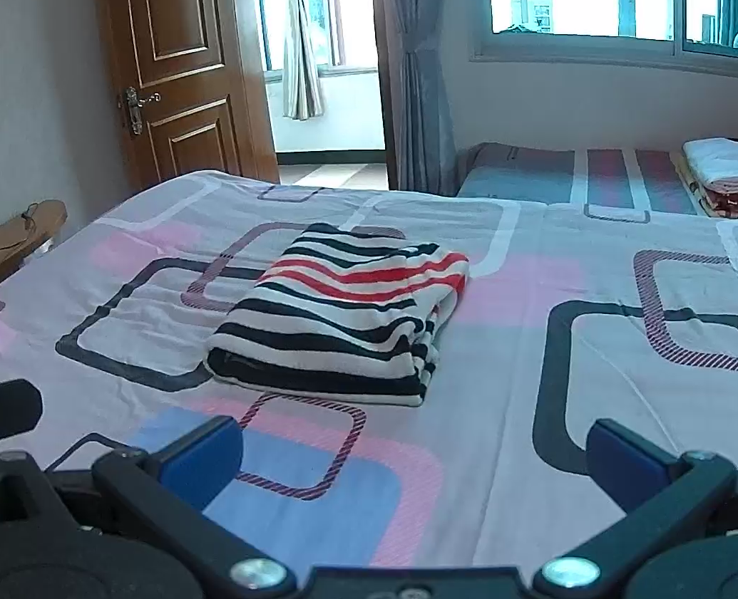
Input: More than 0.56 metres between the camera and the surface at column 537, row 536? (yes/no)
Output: No
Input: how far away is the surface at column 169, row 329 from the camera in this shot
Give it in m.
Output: 0.617 metres
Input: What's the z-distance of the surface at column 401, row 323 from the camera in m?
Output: 0.507 metres
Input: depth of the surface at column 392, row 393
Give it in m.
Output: 0.485 metres
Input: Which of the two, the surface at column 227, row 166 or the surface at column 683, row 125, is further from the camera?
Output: The surface at column 227, row 166
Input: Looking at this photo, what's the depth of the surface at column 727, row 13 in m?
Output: 2.364 metres
